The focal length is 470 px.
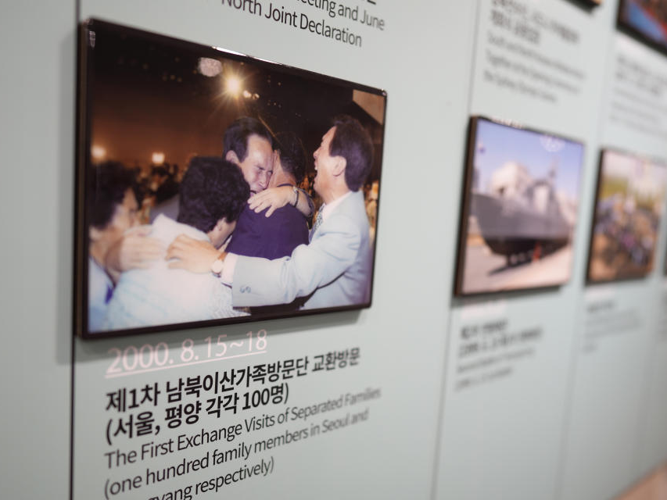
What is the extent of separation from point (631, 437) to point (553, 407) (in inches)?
44.2

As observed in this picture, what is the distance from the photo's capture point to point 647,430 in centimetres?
330

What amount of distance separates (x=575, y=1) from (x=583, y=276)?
53.2 inches

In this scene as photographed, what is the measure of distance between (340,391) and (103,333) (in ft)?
2.62

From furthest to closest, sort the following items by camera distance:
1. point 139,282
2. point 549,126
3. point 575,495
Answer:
point 575,495, point 549,126, point 139,282

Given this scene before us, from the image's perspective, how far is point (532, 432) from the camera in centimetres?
238

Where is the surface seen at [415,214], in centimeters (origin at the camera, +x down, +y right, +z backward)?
(-13, 29, -167)

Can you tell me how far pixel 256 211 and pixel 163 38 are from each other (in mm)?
450

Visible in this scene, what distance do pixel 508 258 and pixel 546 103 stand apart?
0.74m

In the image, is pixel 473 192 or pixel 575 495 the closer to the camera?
pixel 473 192

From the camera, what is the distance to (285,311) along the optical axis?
1.31 meters

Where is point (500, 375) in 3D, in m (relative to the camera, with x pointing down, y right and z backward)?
(0.57, 0.76, -2.16)

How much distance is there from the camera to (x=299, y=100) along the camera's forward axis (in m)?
1.27

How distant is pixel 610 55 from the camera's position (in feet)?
7.98

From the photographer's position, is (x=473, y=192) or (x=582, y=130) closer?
(x=473, y=192)

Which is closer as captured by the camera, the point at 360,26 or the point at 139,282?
the point at 139,282

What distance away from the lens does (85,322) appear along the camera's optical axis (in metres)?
0.99

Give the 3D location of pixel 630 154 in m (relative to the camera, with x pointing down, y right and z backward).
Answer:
(-0.53, 1.63, -2.63)

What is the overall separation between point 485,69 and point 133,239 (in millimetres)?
1469

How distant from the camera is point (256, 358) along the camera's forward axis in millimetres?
1323

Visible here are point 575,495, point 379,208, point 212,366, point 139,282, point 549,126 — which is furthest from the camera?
point 575,495

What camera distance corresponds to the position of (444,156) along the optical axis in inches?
68.3

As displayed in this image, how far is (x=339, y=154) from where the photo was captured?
137 centimetres
